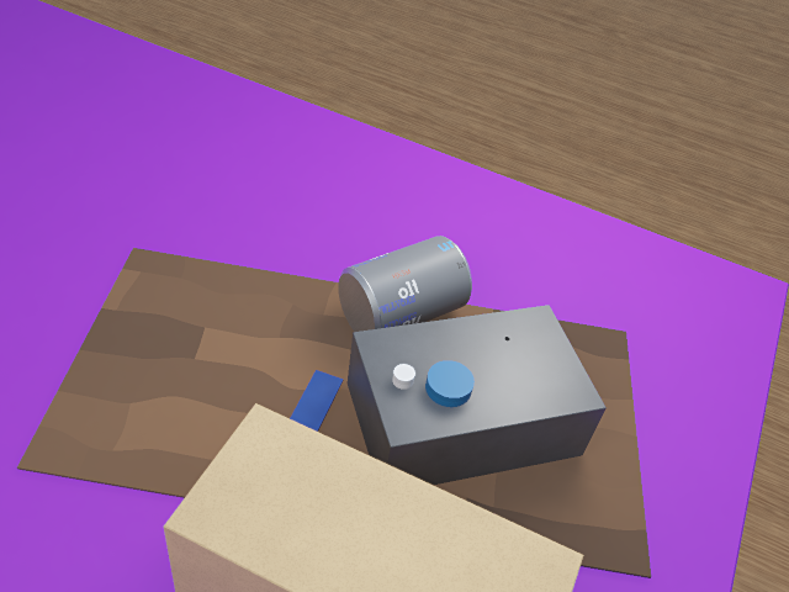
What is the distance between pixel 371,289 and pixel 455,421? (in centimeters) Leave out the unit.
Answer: 15
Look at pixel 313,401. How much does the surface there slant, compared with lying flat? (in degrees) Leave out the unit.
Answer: 0
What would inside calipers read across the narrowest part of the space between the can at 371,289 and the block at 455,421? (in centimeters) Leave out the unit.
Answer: 2
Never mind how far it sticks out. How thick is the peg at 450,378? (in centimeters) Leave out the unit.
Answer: 4
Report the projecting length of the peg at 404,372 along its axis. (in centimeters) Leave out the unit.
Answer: 1
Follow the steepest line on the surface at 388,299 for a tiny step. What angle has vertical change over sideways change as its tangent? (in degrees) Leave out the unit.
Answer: 44
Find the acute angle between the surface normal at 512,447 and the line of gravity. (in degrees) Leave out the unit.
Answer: 90
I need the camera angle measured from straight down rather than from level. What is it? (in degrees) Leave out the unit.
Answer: 45
